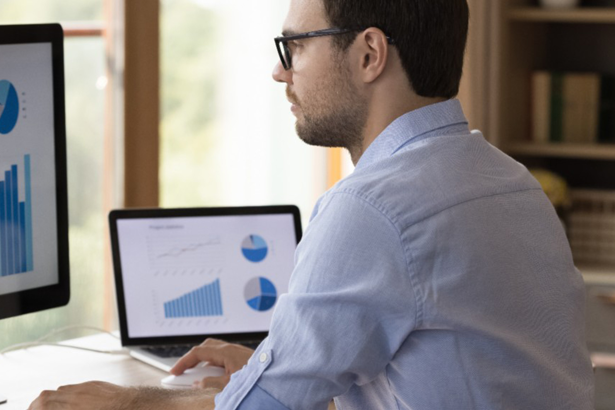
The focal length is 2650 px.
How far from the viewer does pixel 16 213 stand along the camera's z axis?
12.6ft

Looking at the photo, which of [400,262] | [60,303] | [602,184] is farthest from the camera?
[602,184]

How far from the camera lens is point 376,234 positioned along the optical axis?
2720 mm

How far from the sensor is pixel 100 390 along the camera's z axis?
3200mm

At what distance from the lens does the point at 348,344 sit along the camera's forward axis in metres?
2.71

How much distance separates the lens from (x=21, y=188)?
12.7 ft

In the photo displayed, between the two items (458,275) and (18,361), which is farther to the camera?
(18,361)

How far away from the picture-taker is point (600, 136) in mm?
9523

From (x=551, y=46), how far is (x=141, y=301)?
5.92 meters

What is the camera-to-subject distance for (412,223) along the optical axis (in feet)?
8.94

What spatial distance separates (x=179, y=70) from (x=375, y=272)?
5.03m

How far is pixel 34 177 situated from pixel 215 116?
4.08 metres

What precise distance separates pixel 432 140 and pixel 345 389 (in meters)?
0.32

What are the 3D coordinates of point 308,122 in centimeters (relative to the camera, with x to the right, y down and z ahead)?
(0, -10, 311)

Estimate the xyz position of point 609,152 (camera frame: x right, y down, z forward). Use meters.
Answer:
(1.04, -0.18, 9.14)

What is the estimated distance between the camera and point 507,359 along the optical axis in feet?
9.06

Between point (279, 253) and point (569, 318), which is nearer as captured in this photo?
point (569, 318)

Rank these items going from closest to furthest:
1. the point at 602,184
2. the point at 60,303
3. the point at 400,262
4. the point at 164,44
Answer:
the point at 400,262
the point at 60,303
the point at 164,44
the point at 602,184

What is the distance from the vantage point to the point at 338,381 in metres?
2.74

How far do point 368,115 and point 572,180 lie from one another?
7.01 m

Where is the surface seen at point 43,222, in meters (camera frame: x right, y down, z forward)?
(-0.39, 0.03, 3.94)

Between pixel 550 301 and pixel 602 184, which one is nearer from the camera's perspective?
pixel 550 301

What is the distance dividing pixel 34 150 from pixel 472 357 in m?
1.31
